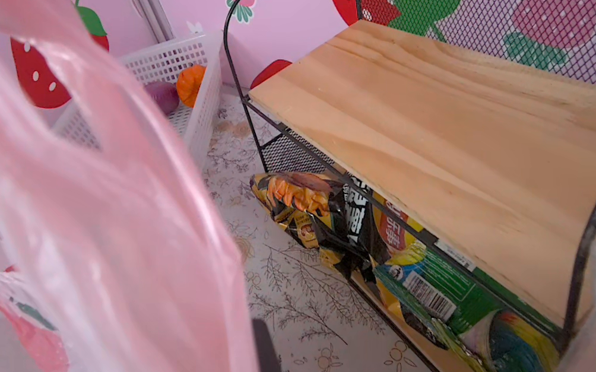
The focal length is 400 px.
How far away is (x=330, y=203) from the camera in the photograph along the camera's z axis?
35.5 centimetres

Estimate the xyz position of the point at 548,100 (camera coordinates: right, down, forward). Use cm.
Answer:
(16.2, -5.5, 28.1)

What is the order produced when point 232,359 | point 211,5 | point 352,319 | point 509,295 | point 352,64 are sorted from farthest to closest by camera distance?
1. point 211,5
2. point 352,319
3. point 352,64
4. point 509,295
5. point 232,359

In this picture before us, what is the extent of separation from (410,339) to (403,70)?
0.210 metres

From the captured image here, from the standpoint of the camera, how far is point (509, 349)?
0.306 meters

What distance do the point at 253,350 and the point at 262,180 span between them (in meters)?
0.340

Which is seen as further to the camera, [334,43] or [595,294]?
[334,43]

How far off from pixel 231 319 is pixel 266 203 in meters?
0.317

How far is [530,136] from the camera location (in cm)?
26.5

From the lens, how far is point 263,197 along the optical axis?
0.414 m

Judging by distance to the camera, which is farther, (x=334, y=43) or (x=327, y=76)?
(x=334, y=43)

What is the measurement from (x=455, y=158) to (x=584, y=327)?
0.136 m

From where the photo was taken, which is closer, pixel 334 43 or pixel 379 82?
pixel 379 82

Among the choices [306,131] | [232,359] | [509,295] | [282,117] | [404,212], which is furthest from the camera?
[282,117]

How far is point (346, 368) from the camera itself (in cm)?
37.4

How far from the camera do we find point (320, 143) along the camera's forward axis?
30.8 cm

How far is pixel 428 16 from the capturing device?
44.5cm

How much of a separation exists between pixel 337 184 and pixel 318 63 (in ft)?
0.365

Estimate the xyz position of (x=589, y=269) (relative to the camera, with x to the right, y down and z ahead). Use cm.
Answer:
(9.8, 2.4, 15.7)

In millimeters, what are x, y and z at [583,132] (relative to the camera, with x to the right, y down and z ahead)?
(167, -33, 258)

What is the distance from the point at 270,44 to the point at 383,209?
43.2cm

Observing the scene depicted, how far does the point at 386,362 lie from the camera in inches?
14.63

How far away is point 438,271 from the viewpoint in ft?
1.078
